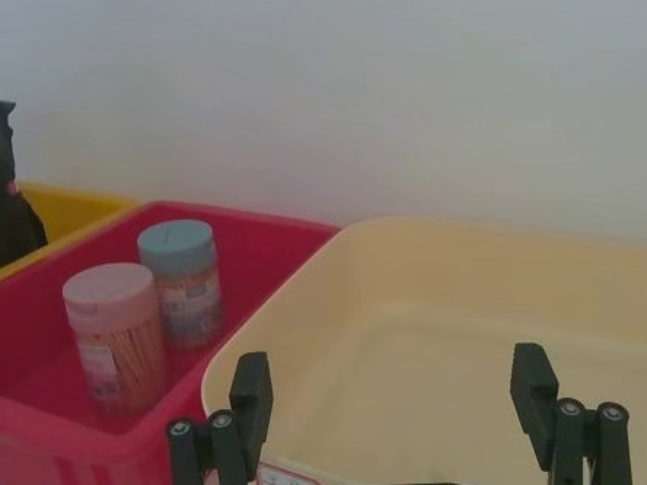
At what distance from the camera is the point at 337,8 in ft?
1.32

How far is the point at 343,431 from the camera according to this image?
336 mm

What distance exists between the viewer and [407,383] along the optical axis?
0.37m

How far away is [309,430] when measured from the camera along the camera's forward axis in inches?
13.31

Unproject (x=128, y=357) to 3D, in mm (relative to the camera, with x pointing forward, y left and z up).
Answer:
(336, 111, -66)

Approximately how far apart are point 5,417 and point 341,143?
0.28 m

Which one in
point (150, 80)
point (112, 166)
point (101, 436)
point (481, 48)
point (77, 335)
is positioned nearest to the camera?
point (101, 436)

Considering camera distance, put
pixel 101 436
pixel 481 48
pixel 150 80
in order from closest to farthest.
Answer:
1. pixel 101 436
2. pixel 481 48
3. pixel 150 80

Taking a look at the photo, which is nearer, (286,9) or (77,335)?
(77,335)

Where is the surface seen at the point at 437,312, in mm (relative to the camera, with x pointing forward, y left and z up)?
(427, -86, -53)

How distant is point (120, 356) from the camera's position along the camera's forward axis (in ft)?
1.09

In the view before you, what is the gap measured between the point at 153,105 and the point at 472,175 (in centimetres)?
27.5

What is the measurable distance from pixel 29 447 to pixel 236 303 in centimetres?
21.5

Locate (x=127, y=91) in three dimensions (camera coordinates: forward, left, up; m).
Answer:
(0.502, 0.166, 0.129)

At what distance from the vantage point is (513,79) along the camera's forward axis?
14.41 inches

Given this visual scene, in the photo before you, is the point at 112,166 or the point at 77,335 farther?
the point at 112,166

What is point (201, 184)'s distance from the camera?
51.1 centimetres

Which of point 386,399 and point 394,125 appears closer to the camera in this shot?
point 386,399

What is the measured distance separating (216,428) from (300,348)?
0.694 ft

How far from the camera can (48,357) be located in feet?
1.30

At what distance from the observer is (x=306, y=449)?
327 millimetres

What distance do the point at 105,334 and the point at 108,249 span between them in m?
0.13

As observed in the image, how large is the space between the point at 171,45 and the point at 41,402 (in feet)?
0.92
